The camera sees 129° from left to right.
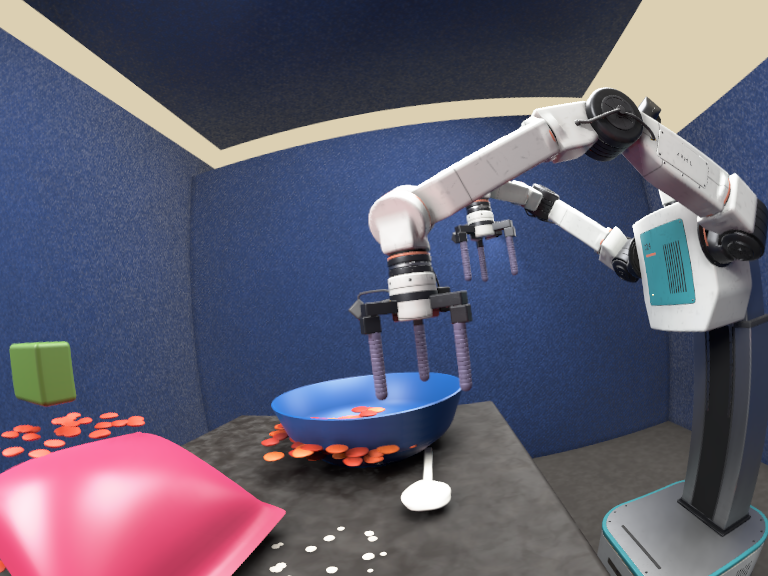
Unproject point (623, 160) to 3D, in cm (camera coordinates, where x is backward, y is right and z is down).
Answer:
(-187.8, 168.8, -89.9)

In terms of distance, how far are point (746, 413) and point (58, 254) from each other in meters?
2.603

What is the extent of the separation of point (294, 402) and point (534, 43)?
2.623m

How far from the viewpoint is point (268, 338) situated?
2.111 metres

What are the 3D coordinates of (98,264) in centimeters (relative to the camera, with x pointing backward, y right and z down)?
(-138.0, -153.1, -12.6)

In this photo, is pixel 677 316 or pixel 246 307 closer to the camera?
pixel 677 316

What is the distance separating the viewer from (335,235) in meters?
2.099

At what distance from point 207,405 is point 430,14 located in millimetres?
3015

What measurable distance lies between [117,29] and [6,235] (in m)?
1.328

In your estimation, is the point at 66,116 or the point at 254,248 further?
the point at 254,248

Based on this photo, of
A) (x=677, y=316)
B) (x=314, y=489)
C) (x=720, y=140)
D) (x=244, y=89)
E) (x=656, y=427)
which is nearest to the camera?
(x=314, y=489)

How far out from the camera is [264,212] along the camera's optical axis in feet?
7.148

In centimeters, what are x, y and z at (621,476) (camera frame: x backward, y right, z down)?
(-130.5, 125.6, 99.7)

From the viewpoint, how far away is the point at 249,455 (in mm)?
697

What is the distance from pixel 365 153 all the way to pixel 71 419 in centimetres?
210.7

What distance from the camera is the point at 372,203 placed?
2.083m

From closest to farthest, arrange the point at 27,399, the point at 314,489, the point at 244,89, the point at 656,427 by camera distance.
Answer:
the point at 27,399, the point at 314,489, the point at 656,427, the point at 244,89

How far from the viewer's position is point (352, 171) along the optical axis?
2117mm

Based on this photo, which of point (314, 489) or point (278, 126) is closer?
point (314, 489)

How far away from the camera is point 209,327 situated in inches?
85.71

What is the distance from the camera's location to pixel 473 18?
1638 mm

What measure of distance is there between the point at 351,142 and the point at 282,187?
0.554m

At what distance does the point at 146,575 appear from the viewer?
171 millimetres
